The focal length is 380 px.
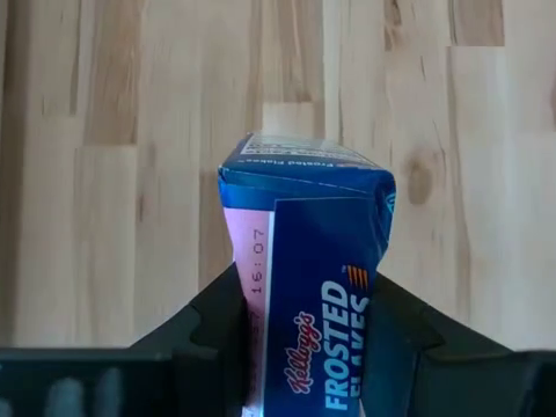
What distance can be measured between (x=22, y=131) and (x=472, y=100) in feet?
1.05

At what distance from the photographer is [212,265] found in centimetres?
25.6

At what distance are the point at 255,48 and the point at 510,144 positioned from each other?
0.19 metres

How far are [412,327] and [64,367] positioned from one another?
0.06 m

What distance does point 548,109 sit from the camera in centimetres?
27.3

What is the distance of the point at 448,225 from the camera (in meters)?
0.26

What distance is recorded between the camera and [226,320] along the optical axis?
0.07 meters

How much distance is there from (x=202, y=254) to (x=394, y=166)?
14.7 cm

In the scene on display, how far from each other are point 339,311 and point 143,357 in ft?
0.17

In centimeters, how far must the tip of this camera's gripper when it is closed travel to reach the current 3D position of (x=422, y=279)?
17.8

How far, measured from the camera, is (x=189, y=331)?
6.2 cm

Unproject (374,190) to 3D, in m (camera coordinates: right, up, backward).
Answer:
(0.019, 0.004, -0.075)

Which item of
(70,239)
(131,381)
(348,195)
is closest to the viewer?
(131,381)

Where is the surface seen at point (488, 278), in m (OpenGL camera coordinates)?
(0.144, -0.048, -0.260)

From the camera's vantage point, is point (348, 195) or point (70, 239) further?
point (70, 239)

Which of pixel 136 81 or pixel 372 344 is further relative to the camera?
pixel 136 81

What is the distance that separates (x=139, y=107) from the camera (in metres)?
0.26

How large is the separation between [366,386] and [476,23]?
29.2cm

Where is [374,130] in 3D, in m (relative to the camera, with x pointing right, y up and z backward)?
(0.068, 0.055, -0.268)

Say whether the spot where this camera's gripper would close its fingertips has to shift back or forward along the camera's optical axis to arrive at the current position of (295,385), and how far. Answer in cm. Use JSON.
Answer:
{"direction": "back", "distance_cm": 2.7}

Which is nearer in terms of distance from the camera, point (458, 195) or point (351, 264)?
point (351, 264)

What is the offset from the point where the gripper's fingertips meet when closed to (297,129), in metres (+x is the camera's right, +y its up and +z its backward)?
(0.006, 0.076, -0.157)

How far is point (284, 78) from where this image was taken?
0.884 ft

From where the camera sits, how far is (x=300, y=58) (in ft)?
0.89

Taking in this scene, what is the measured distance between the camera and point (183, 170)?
261mm

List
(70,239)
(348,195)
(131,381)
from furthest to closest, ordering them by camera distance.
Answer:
(70,239) → (348,195) → (131,381)

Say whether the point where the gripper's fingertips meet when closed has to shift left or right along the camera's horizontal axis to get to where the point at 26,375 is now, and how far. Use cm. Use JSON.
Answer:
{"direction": "left", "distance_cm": 3.0}
